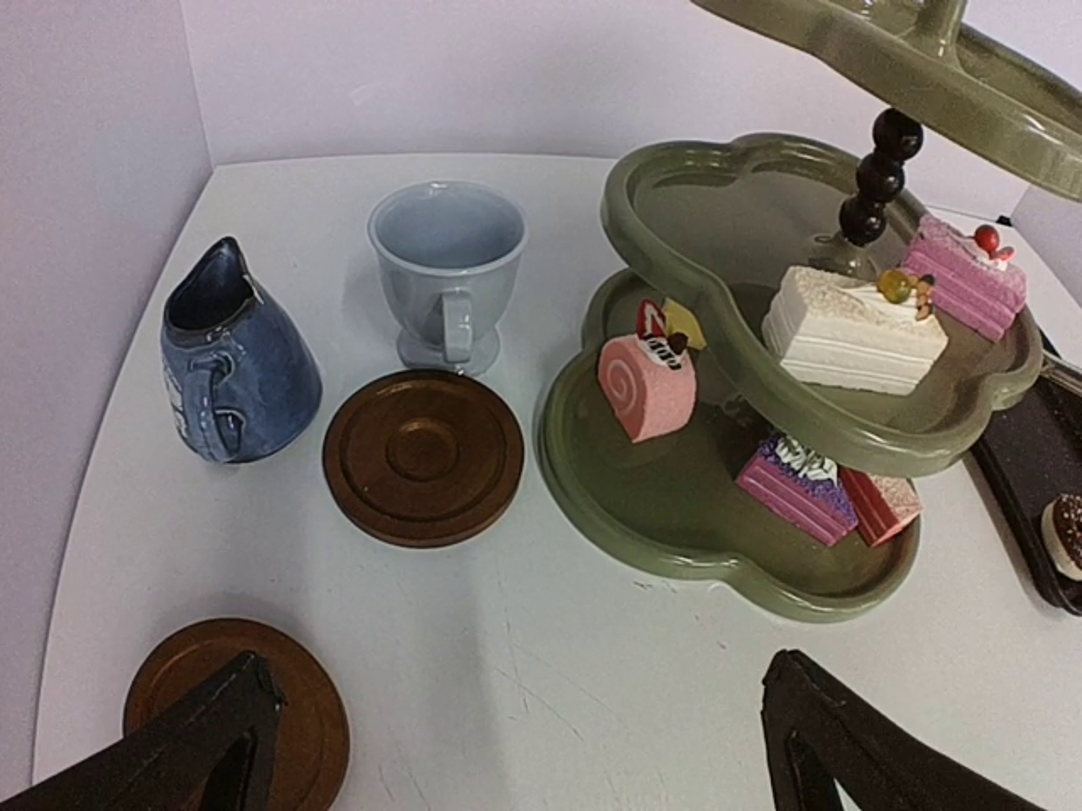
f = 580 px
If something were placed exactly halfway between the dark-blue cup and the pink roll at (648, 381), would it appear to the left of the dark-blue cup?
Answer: no
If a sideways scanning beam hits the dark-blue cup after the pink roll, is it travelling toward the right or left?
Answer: left
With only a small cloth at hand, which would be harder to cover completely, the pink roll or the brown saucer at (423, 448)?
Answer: the brown saucer
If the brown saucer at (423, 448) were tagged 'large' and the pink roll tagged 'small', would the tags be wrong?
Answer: no
